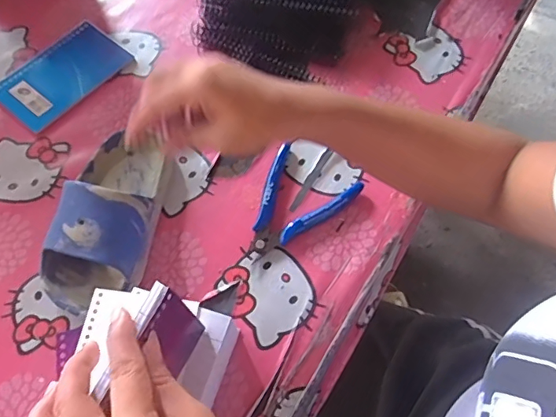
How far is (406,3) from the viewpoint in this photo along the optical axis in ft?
1.870

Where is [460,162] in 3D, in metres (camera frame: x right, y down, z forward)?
(0.138, -0.035, 0.371)

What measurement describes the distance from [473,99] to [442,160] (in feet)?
0.585

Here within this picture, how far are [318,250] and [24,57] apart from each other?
393mm

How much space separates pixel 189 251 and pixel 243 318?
79 millimetres

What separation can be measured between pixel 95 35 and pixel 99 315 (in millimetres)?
337

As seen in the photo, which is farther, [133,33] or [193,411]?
[133,33]

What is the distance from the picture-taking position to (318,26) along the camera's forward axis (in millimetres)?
525

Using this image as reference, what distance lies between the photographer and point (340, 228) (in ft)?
1.471

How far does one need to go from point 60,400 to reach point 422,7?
0.534 m

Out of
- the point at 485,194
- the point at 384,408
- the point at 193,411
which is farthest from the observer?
the point at 384,408

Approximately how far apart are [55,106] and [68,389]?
34.9 cm

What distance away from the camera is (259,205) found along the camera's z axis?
1.502 ft

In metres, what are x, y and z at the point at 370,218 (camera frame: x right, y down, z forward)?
(0.085, 0.009, 0.451)

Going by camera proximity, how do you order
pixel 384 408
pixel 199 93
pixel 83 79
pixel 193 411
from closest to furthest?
pixel 193 411 < pixel 199 93 < pixel 384 408 < pixel 83 79

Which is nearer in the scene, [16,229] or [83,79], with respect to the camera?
[16,229]

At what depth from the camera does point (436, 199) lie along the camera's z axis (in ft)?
1.309

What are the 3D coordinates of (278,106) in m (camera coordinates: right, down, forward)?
(0.000, -0.070, 0.342)

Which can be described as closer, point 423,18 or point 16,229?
point 16,229

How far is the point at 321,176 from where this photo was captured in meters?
0.476

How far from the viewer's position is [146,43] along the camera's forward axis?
1.837ft

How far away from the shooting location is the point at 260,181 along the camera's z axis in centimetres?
46.5

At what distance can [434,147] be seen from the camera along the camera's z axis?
371mm
